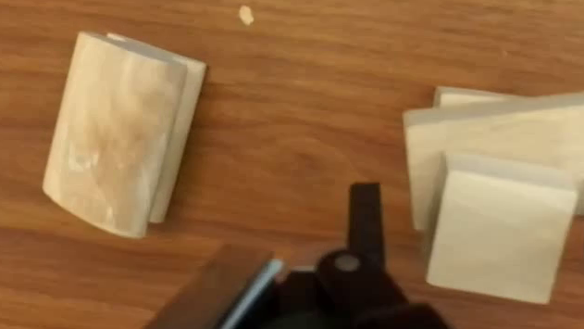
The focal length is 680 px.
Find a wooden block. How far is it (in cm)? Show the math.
Location: (504, 206)
Opposite edges: (490, 294), (513, 161)
Apparent size = sqrt((513 - 490)^2 + (294 - 161)^2) = 135 px
True size: about 3.7 cm
Depth = focal length * true size / apparent size = 680 * 3.7 / 135 = 18.6 cm
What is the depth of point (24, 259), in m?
0.223
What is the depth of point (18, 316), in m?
0.227
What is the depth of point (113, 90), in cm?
18.1
